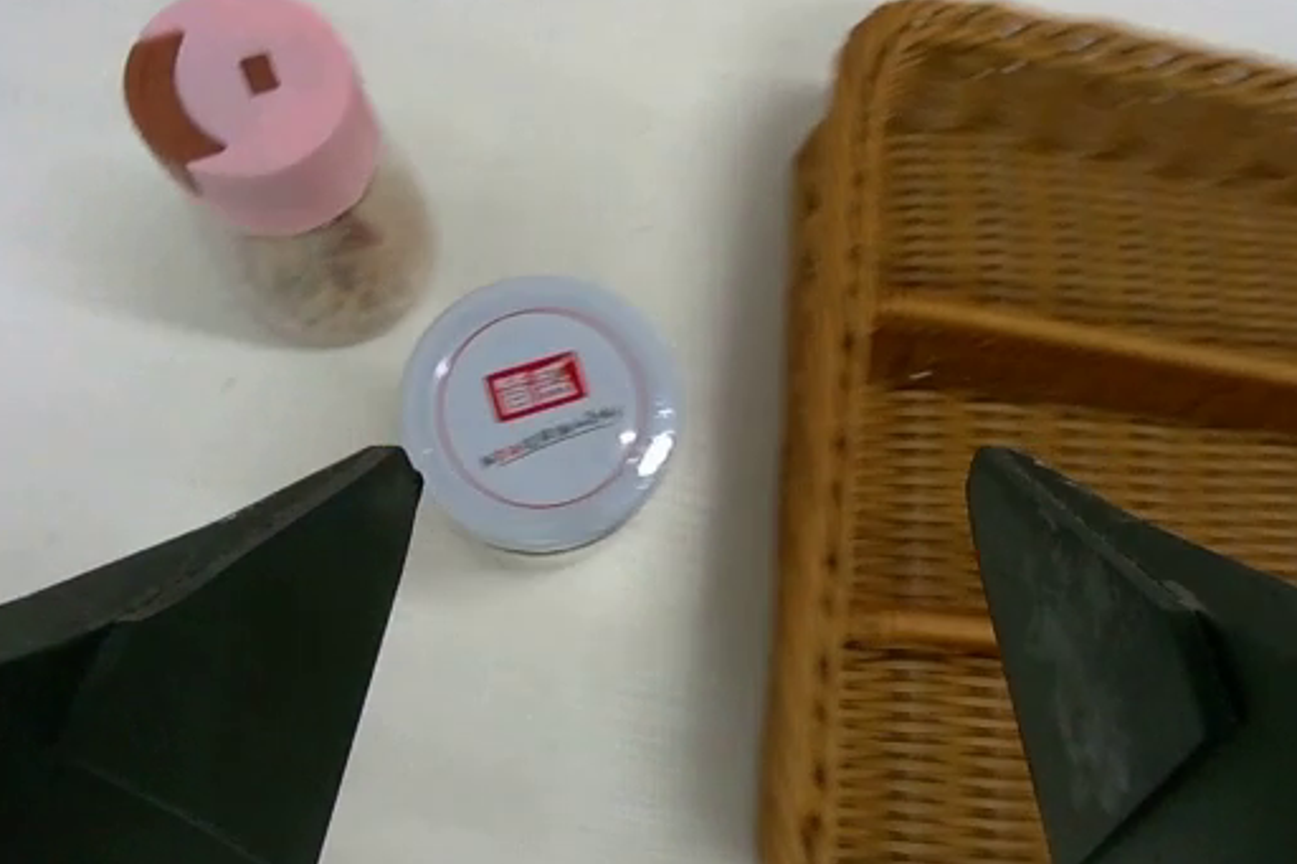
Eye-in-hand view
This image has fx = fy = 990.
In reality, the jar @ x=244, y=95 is 4.2cm wide.
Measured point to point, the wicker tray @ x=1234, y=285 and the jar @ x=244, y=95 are 32.9cm apart.
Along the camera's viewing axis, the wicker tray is 36.0cm out.
